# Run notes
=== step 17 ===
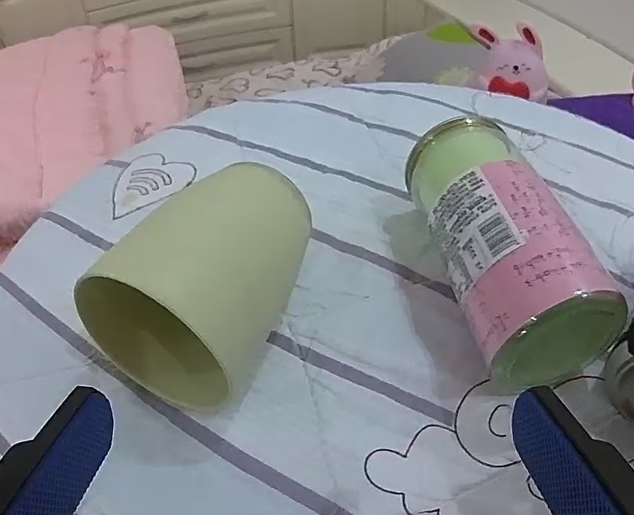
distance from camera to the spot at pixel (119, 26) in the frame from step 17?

around 129.9 cm

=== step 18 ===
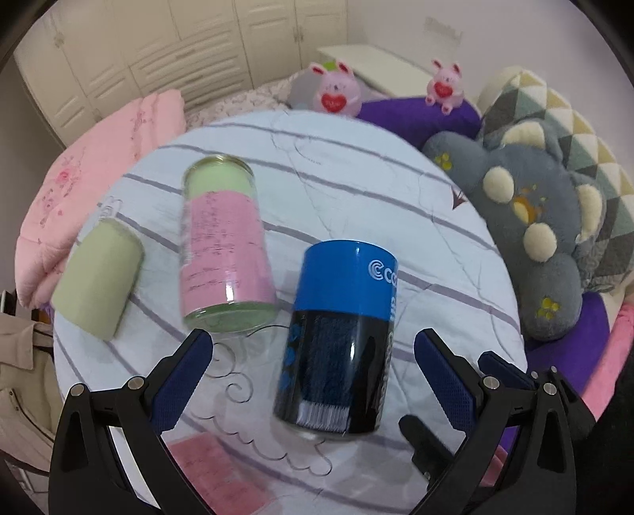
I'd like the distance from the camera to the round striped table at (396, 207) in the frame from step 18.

around 21.9 cm

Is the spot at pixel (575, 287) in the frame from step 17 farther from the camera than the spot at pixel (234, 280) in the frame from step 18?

yep

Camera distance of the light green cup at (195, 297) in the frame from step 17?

around 16.6 cm

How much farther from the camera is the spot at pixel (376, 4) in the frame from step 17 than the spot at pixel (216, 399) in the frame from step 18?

167.5 cm

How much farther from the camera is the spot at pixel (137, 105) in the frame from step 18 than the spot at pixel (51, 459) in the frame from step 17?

77.4 cm

